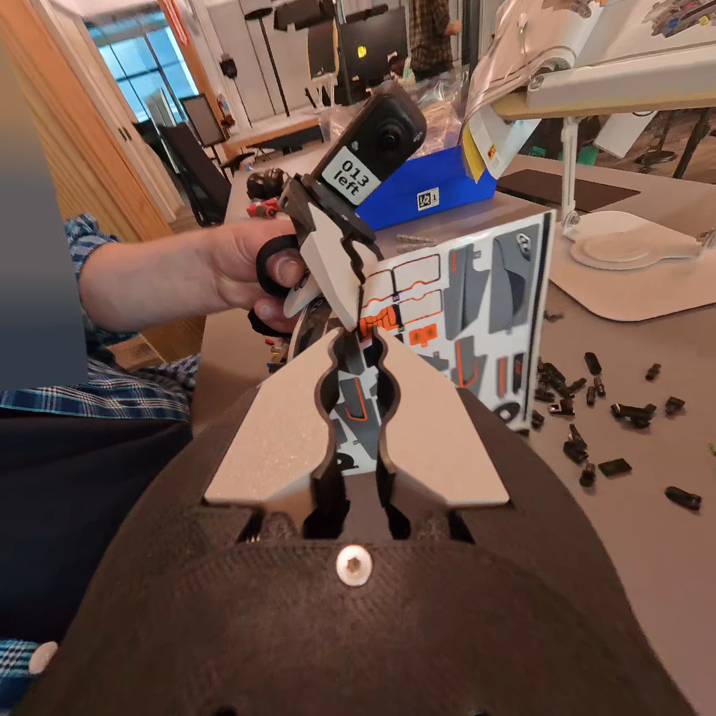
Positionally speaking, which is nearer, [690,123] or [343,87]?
[343,87]

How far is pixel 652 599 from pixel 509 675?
187mm

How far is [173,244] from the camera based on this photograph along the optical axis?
10.44 inches

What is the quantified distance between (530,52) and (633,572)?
16.98 inches

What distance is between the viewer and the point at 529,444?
22.0cm

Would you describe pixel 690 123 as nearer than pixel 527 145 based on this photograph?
No

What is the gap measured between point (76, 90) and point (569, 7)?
2.733ft

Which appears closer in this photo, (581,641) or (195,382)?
(581,641)

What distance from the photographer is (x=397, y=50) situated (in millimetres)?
4384

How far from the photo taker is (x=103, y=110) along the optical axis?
384.1 centimetres

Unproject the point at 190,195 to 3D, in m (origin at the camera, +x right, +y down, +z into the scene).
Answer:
(-0.958, -0.926, 1.713)

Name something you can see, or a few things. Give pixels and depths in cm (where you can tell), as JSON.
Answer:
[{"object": "tabletop", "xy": [619, 562]}, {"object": "white printed sticker sheet", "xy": [465, 310], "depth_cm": 15.9}]

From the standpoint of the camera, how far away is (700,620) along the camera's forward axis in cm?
14.2

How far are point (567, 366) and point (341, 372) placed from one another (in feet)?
0.71

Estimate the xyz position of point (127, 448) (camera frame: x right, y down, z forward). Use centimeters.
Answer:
(-16.8, 6.6, 21.9)

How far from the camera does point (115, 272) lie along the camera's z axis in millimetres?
280

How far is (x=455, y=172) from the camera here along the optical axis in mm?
526

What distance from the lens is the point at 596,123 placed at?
7.090ft
